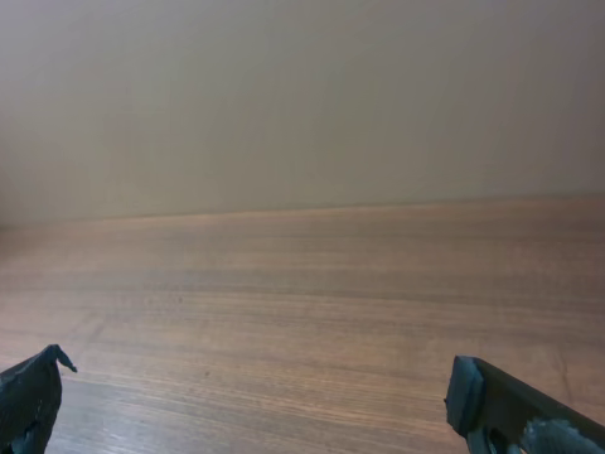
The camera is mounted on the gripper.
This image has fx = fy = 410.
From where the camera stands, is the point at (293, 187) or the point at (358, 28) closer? the point at (358, 28)
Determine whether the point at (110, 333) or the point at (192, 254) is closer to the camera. the point at (110, 333)
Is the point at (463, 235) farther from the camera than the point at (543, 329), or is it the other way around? the point at (463, 235)
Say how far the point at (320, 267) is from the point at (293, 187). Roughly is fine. 20 cm
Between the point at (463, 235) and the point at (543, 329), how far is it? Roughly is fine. 17 cm
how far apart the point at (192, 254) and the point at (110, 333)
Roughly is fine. 17 cm
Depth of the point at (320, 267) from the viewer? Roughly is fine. 50 cm
